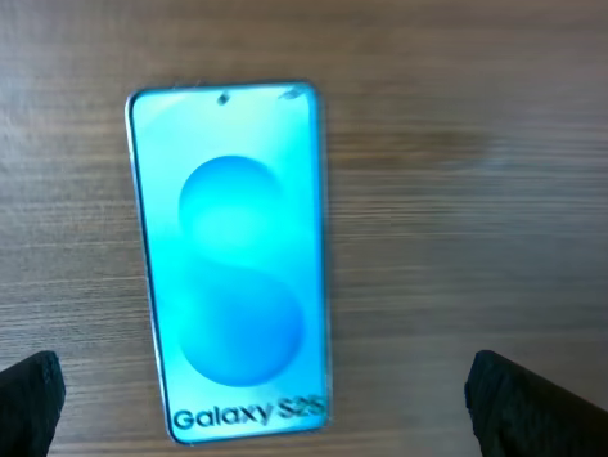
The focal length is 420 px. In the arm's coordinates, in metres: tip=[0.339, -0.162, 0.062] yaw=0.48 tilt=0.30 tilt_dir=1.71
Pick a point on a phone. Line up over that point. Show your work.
Phone: pixel (225, 140)
Where the gripper would land: (246, 275)
Offset right in the image ≈ -0.008 m
Offset up in the image ≈ 0.054 m
Image right, in the arm's axes = (cos(yaw), sin(yaw)) = (cos(0.48), sin(0.48)) = (0.887, 0.462)
Image up, in the arm's axes = (-sin(yaw), cos(yaw)) = (-0.462, 0.887)
Move = offset right · image right + offset up · image up = -0.008 · (0.887, 0.462) + 0.054 · (-0.462, 0.887) = (-0.032, 0.044) m
Target = tip + move = (0.339, -0.162) + (-0.032, 0.044) = (0.307, -0.118) m
Length of the move = √((-0.032)² + 0.044²) = 0.054 m
Already lined up (within 0.02 m)? 0.054 ≥ 0.02, so no
